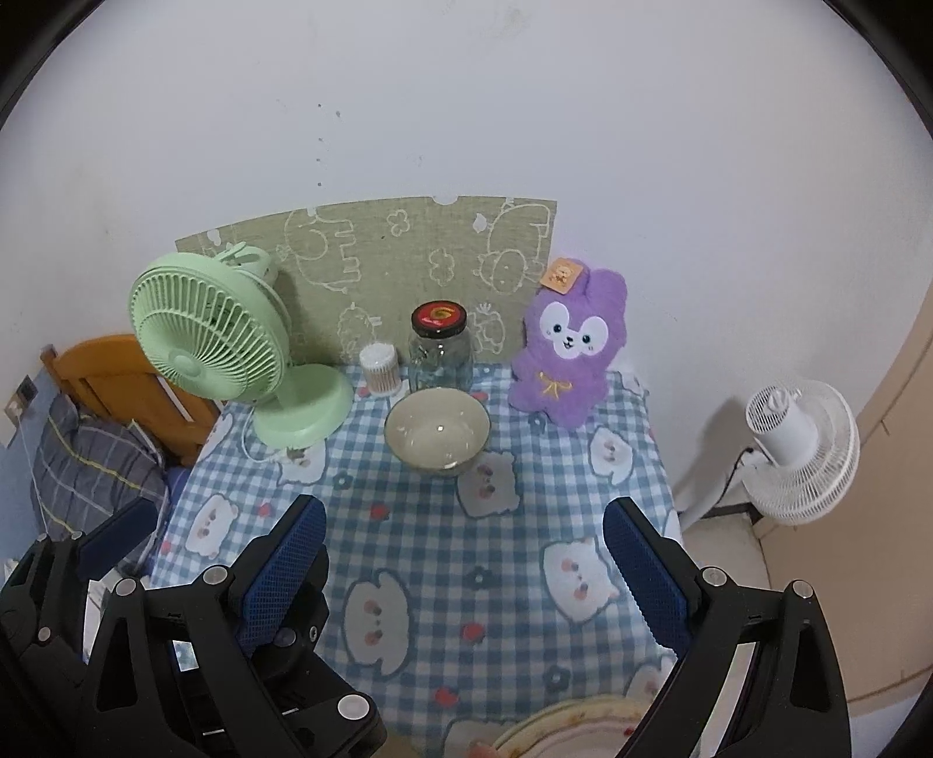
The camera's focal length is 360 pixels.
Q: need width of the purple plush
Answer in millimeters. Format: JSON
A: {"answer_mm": 127}
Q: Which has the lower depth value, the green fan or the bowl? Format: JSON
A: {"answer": "green fan"}
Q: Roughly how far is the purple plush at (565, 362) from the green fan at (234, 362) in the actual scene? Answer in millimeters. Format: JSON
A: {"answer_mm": 383}
